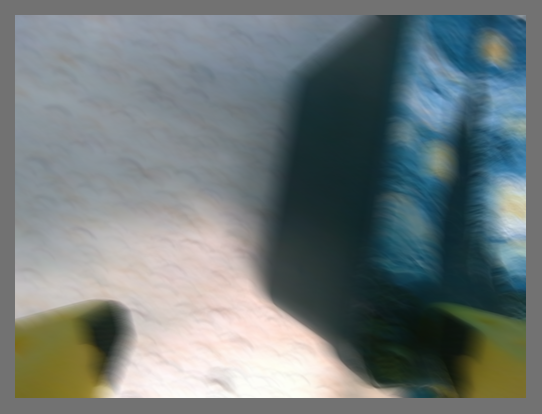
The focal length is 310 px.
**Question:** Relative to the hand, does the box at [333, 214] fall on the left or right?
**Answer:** right

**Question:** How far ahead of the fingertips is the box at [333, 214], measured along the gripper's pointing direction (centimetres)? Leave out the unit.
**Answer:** 3.1

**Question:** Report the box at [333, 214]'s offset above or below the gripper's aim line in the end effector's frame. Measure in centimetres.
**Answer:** 1.9 up

